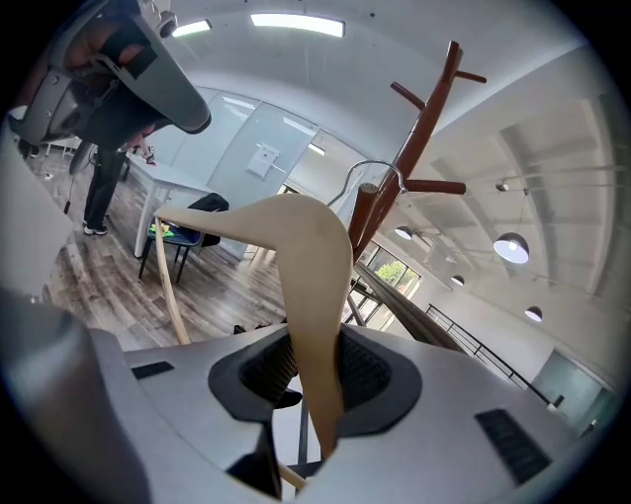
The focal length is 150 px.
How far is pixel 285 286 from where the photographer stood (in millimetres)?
94

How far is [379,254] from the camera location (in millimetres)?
5678

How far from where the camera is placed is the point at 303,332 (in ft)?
0.28

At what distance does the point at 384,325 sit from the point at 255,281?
6.39 meters

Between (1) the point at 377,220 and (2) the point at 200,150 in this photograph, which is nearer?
(1) the point at 377,220

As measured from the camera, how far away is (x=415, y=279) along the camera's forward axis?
18.693 ft

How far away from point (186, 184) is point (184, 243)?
2.420ft

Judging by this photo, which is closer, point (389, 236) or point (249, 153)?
point (249, 153)

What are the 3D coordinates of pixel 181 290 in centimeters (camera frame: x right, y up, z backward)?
(-117.5, -33.7, -103.6)

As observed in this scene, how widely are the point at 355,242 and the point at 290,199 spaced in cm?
11.6

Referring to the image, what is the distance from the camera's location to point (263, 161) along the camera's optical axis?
200.3cm

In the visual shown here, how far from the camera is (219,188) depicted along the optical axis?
6.660 ft

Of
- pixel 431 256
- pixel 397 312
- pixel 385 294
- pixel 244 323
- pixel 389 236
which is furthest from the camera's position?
pixel 389 236

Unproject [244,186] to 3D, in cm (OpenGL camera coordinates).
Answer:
(-108.7, 100.7, -206.1)

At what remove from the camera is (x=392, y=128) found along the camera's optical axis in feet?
6.07

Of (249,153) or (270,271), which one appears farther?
(270,271)

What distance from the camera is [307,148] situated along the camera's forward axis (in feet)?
6.67

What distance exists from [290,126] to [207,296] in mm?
2576

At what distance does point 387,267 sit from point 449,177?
4.16 m

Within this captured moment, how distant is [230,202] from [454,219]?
5.20 meters

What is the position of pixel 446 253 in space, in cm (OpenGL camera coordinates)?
(426.7, -6.0, -394.4)

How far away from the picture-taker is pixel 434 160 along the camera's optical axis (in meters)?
1.02

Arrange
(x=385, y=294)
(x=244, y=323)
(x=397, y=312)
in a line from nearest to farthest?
(x=397, y=312)
(x=385, y=294)
(x=244, y=323)
